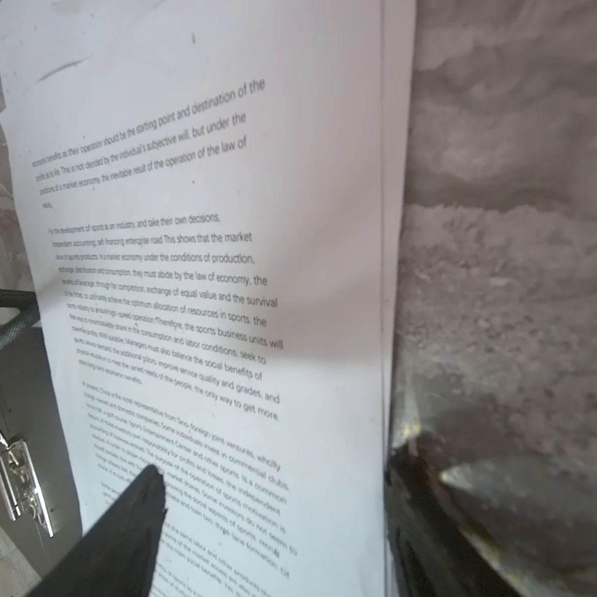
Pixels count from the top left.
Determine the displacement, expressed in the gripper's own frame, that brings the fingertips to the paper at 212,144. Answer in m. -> Move 0.018 meters left, 0.079 meters up and 0.053 meters forward.
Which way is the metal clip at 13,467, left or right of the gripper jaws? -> From what I can see, left.
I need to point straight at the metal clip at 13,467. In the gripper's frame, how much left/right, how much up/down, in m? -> It's 0.265 meters left and 0.215 meters down.
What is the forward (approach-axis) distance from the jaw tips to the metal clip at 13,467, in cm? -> 17.0 centimeters ahead.
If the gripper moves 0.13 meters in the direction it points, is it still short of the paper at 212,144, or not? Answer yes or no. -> No
